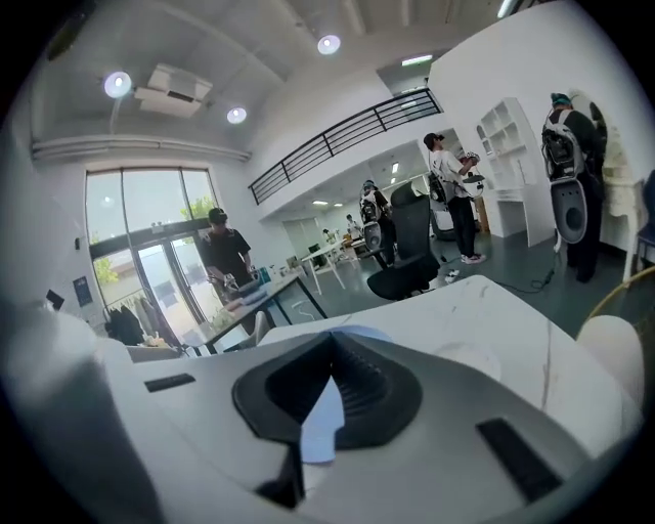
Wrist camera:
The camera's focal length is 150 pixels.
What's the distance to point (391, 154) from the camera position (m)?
Around 3.27 m.

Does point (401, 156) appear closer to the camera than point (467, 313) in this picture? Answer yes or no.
no

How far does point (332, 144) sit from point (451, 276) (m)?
That's roughly 4.05 m.

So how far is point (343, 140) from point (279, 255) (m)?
My estimate is 4.12 m.

